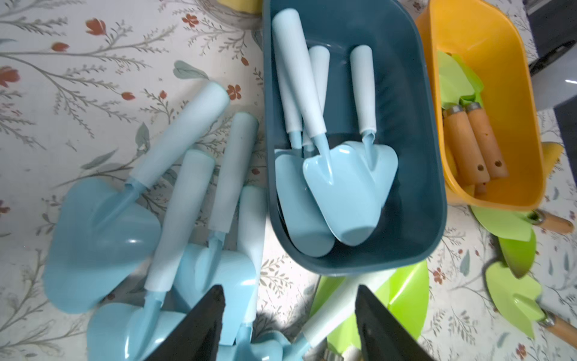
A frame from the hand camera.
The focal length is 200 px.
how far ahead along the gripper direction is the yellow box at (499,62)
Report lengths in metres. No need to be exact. 0.26 m in the pointing direction.
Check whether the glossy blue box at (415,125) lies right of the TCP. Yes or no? Yes.
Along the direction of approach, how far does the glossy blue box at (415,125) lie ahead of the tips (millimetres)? 150 mm along the approach axis.
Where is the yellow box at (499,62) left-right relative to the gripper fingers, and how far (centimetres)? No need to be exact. Just about 29 cm to the right.
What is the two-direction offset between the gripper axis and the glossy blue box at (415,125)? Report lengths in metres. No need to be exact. Move the gripper 0.13 m to the right and 0.04 m up.
